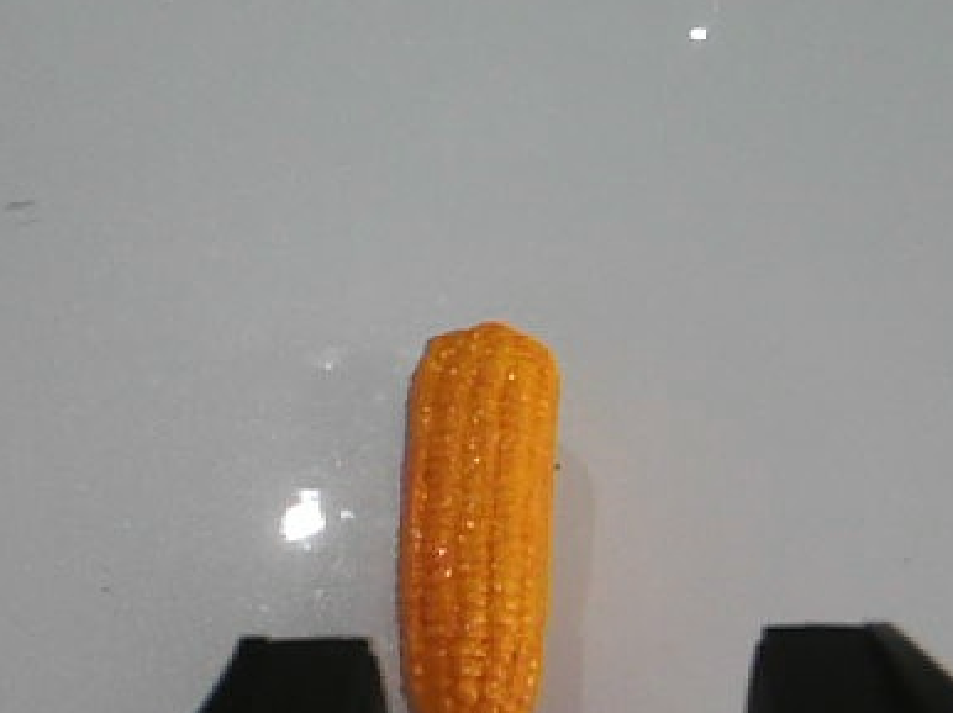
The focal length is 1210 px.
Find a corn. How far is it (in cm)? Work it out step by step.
Position in the image: (485, 383)
Opposite edges: (400, 549), (548, 555)
Span in pixels = sqrt((548 - 400)**2 + (555 - 549)**2) = 148 px
Physical span ~ 4.1 cm
Depth = focal length * physical span / span in pixels = 1210 * 4.1 / 148 = 33.5 cm
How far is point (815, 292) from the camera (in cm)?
43.3
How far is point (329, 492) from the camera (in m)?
0.385
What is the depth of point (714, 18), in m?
0.528
